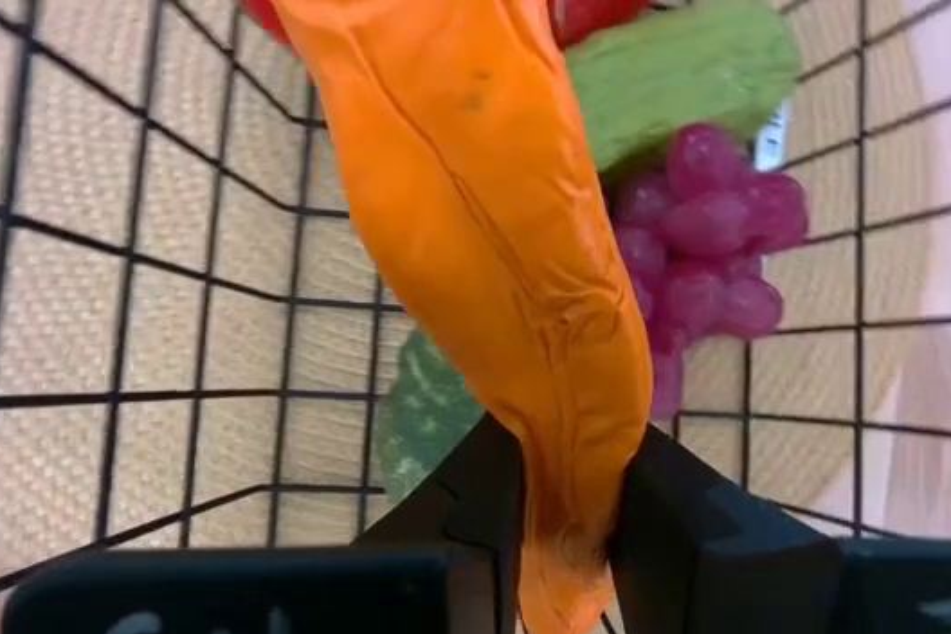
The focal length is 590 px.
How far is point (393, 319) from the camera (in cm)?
18.6
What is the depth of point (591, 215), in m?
0.072
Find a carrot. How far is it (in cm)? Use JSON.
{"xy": [440, 71], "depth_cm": 6.6}
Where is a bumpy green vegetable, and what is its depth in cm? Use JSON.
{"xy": [692, 65], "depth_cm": 16.2}
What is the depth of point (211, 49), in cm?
18.4
